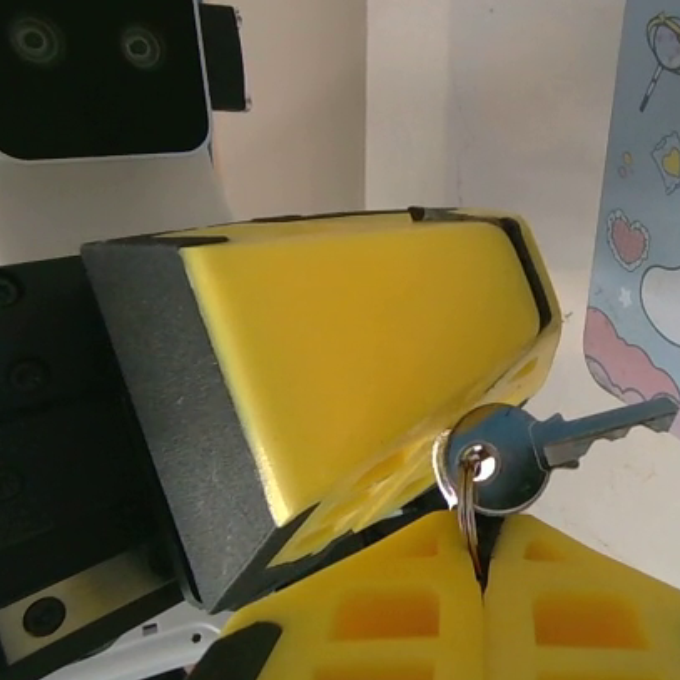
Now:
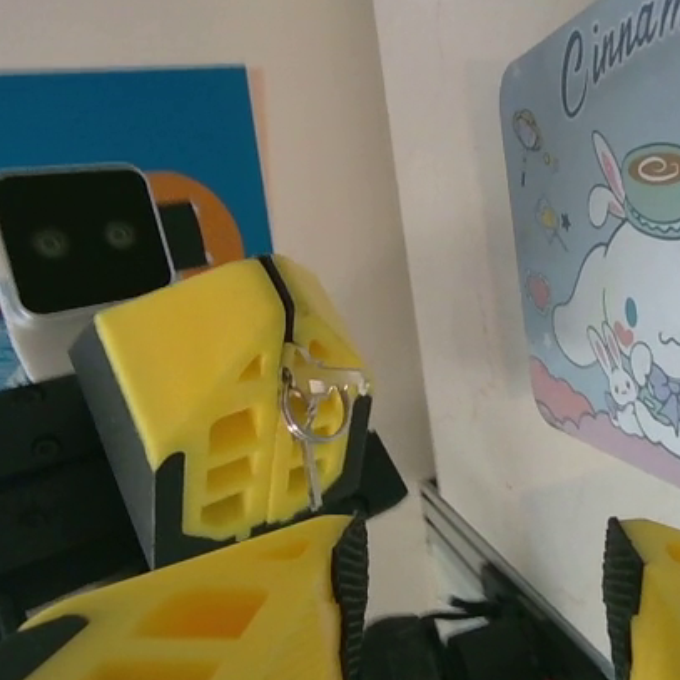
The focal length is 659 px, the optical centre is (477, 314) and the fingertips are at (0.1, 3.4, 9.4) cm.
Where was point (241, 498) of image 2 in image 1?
[339, 520]
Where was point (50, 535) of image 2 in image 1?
[28, 509]
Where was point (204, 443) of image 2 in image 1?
[346, 492]
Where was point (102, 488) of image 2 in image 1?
[105, 442]
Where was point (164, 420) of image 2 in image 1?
[310, 457]
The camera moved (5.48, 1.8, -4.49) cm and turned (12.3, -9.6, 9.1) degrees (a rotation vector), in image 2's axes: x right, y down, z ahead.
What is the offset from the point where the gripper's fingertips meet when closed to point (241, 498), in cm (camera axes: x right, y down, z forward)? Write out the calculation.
Match in image 1: (339, 520)
Lens distortion: small
Without the rotation = (339, 520) rotated by (-12.3, 9.6, -9.1) degrees = (492, 696)
Shift in x = 492 - 241 = 251 px
Pixels from centre = 492 - 477 = 15 px
Depth = (focal length * move right - pixels from centre * move ahead) / shift = (659 * 5.48 - 15 * (-4.49)) / 251 = (3611.32 - (-67.35)) / 251 = 3678.67 / 251 = 14.7 cm
Right of the camera = (x - centre x) * depth / focal length = (241 - 477) * 14.7 / 659 = -5.3 cm
Down from the camera = (y - centre y) * depth / focal length = (498 - 314) * 14.7 / 659 = 4.1 cm
Offset = (right, down, depth) - fingertips = (-5.3, 4.1, 14.7) - (0.1, 3.4, 9.4) = (-5.4, 0.7, 5.3) cm
Between the fingers? no
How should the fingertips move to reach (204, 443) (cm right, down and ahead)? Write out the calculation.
Match in image 1: (346, 492)
Lens distortion: small
Without the rotation = (346, 492) rotated by (-12.3, 9.6, -9.1) degrees = (495, 663)
Shift in x = 495 - 204 = 291 px
Pixels from centre = 495 - 477 = 18 px
Depth = (focal length * move right - pixels from centre * move ahead) / shift = (659 * 5.48 - 18 * (-4.49)) / 291 = (3611.32 - (-80.82)) / 291 = 3692.14 / 291 = 12.7 cm
Right of the camera = (x - centre x) * depth / focal length = (204 - 477) * 12.7 / 659 = -5.3 cm
Down from the camera = (y - centre y) * depth / focal length = (443 - 314) * 12.7 / 659 = 2.5 cm
Offset = (right, down, depth) - fingertips = (-5.3, 2.5, 12.7) - (0.1, 3.4, 9.4) = (-5.4, -0.9, 3.3) cm
Between the fingers? no
